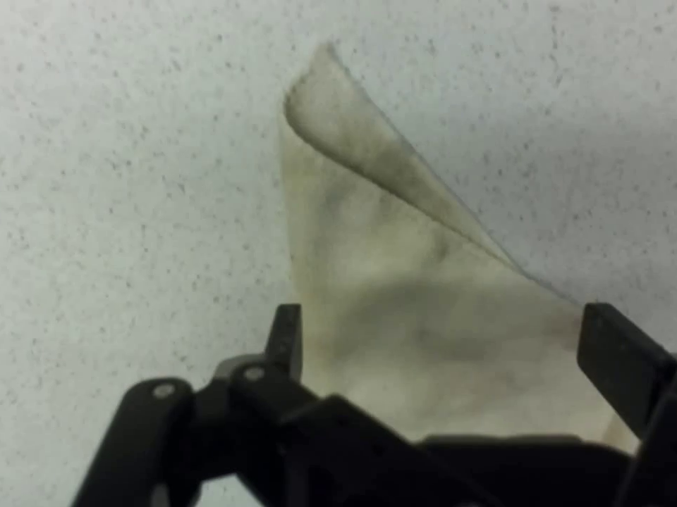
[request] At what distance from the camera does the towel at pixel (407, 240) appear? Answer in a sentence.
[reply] It's about 22.9 centimetres away.
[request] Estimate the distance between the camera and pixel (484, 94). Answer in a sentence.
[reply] It's roughly 20.7 centimetres from the lens.
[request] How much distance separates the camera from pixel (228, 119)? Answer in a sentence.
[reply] It's 20.5 centimetres away.
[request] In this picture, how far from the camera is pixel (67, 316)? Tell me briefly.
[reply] Roughly 23.3 centimetres.
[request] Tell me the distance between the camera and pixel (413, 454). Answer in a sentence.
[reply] It's 8.4 centimetres away.
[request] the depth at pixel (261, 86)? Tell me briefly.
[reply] Around 20.1 centimetres.
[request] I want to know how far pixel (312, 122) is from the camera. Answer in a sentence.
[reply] Pixel (312, 122) sits about 20.6 centimetres away.
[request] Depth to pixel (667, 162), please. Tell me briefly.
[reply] 22.4 centimetres or so.
